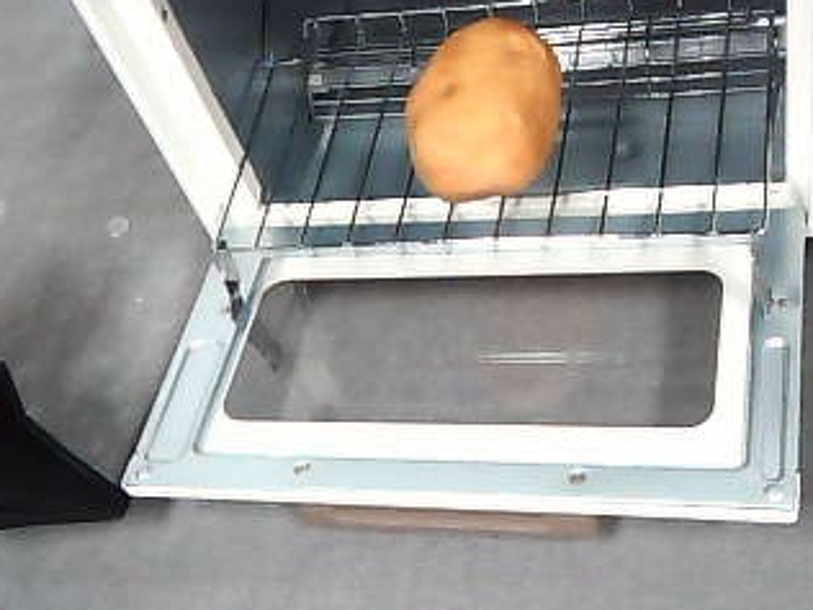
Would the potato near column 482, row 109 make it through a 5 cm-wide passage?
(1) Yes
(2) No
(2)

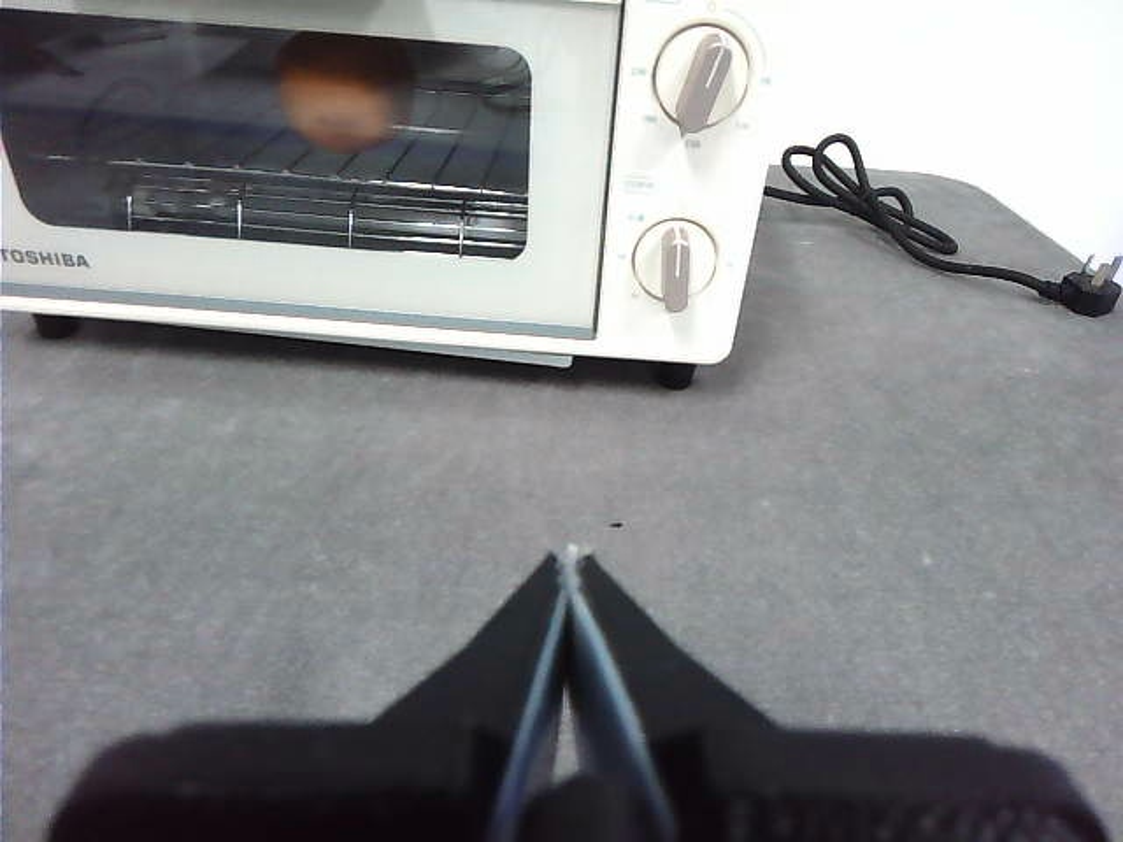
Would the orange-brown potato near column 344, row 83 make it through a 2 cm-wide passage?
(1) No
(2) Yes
(1)

